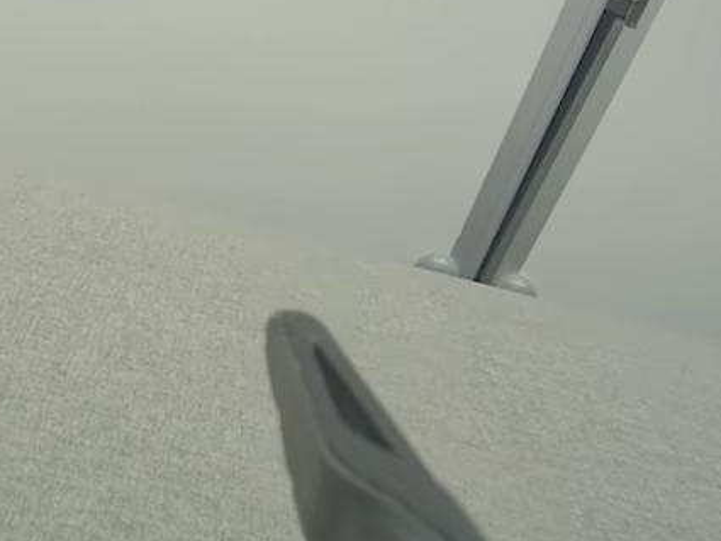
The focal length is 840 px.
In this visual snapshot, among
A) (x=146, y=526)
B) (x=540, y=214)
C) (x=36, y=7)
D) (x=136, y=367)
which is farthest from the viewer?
(x=540, y=214)

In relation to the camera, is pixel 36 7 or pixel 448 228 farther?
pixel 448 228

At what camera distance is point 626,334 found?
490 millimetres

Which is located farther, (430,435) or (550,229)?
(550,229)

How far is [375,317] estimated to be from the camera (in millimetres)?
407

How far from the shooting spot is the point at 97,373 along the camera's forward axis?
297 mm

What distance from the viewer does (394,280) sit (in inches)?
17.75

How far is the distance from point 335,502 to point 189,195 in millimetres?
724

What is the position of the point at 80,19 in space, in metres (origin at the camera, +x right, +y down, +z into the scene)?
(-0.243, -0.225, 0.705)

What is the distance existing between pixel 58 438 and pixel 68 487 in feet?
0.07

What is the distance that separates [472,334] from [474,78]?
0.38m

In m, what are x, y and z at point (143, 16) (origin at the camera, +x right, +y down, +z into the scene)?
(-0.185, -0.224, 0.706)

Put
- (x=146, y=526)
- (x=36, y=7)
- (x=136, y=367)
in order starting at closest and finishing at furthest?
1. (x=146, y=526)
2. (x=136, y=367)
3. (x=36, y=7)

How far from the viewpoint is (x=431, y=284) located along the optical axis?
1.534 feet

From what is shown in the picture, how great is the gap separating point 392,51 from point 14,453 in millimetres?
556

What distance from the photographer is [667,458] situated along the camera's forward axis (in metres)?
0.37

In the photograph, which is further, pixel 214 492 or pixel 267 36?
pixel 267 36

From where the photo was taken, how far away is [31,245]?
371mm

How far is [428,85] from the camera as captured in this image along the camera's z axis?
745 millimetres

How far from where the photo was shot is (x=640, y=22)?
2.400 feet

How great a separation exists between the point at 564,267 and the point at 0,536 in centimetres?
68.2

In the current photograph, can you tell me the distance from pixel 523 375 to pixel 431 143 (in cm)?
40.6

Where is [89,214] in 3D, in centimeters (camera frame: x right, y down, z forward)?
(-14.2, -3.1, 42.6)
